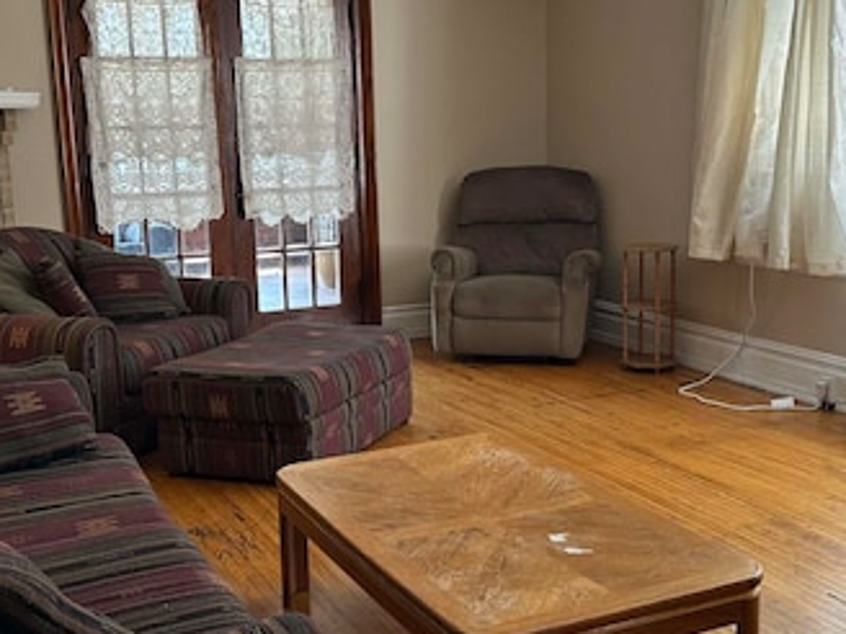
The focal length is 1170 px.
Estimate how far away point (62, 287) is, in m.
4.598
